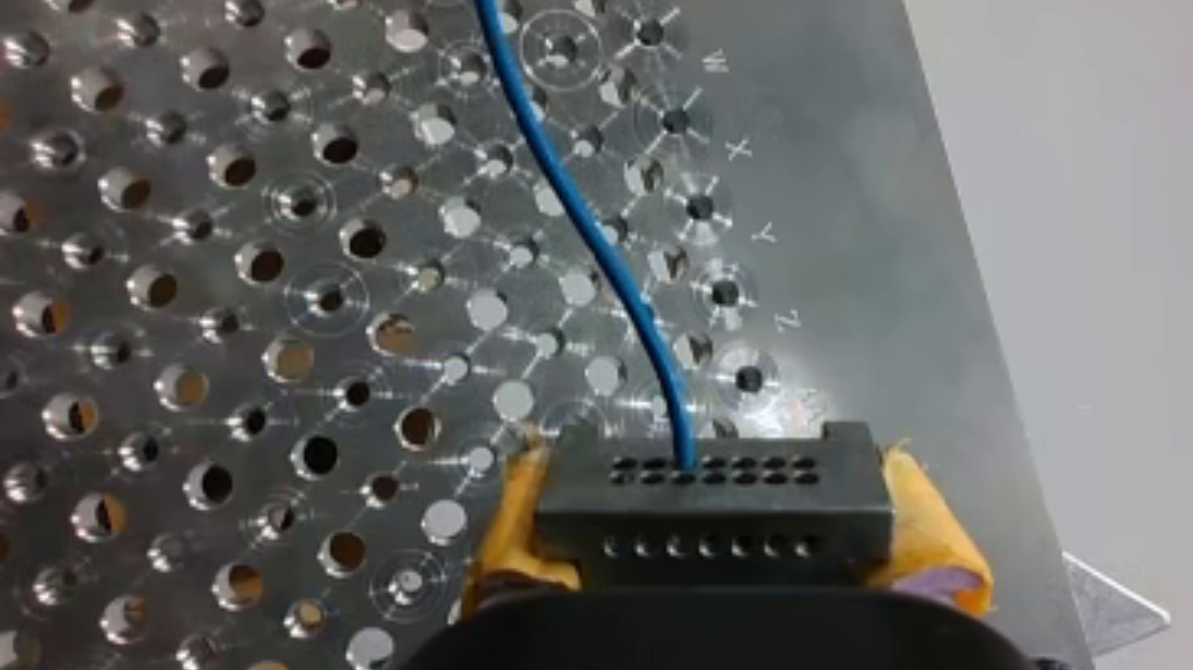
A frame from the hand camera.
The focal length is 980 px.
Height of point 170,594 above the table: 0.6 in
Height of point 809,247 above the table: 0.6 in
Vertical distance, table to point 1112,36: 0.0 in
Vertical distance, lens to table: 8.8 in
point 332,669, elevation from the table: 0.6 in
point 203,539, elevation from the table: 0.6 in
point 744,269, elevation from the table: 0.6 in
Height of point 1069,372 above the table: 0.0 in
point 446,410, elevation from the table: 0.6 in
